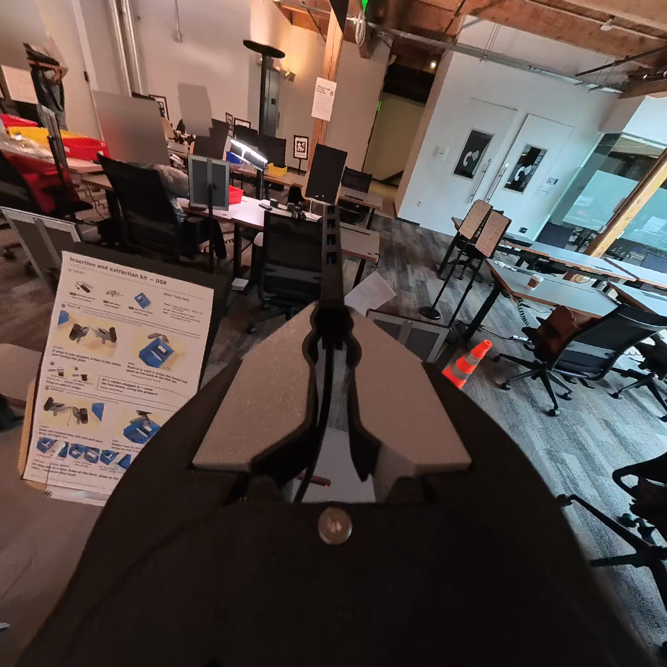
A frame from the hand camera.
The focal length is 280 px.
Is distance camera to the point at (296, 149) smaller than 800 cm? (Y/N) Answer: Y
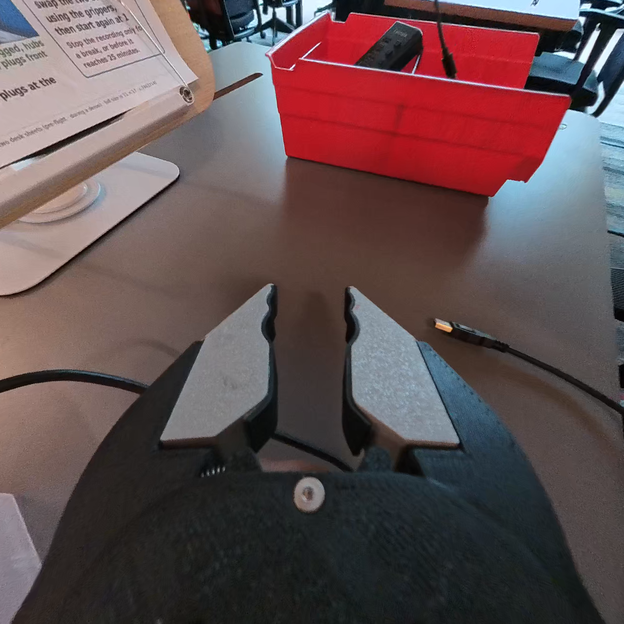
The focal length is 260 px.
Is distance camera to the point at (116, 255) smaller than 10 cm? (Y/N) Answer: N
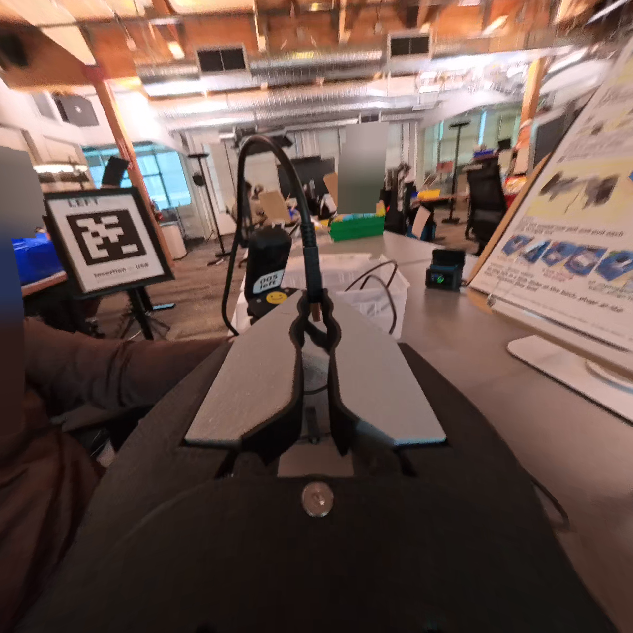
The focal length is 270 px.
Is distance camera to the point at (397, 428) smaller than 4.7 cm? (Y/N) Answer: N
